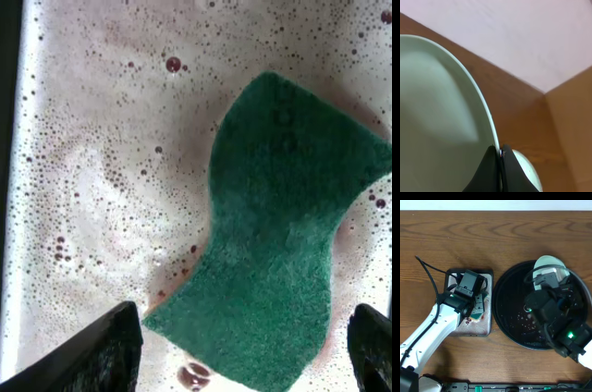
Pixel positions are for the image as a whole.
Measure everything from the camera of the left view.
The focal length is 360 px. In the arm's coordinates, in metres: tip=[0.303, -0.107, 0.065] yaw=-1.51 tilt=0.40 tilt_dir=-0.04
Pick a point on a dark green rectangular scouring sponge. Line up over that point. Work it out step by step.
Dark green rectangular scouring sponge: at (275, 251)
Where the gripper would land: (238, 277)
Gap right in the picture ≈ 0.014 m
Gap up in the picture ≈ 0.011 m
Picture right, in the arm's axes = (cos(yaw), sin(yaw)) = (cos(-1.51), sin(-1.51)) = (0.061, -0.998)
Picture up, in the arm's axes = (-sin(yaw), cos(yaw)) = (0.998, 0.061)
Move = gap right × picture right + gap up × picture up = 0.014 × (0.061, -0.998) + 0.011 × (0.998, 0.061) = (0.012, -0.013) m
Target = tip + move = (0.303, -0.107) + (0.012, -0.013) = (0.315, -0.120) m
Distance to move = √(0.012² + (-0.013)²) = 0.018 m
Lined up before the move (within 0.02 m)? 0.018 < 0.02, so yes
